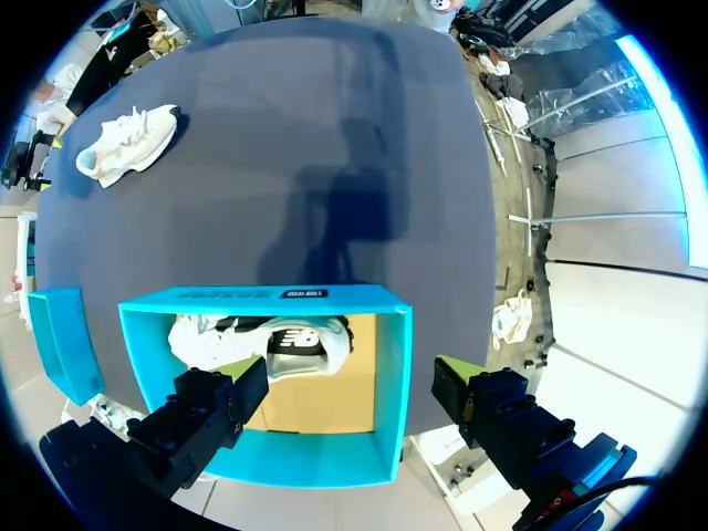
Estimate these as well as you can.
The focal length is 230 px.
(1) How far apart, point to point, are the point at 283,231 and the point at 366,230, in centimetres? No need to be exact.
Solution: My estimate is 13 cm.
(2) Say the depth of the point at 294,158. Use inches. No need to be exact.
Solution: 13 in from the camera.
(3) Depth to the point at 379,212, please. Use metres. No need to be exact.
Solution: Roughly 0.36 m.
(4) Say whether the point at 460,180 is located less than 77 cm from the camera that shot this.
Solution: Yes.
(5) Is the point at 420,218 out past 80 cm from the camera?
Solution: No.
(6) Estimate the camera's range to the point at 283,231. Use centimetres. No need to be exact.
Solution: Roughly 34 cm from the viewpoint.
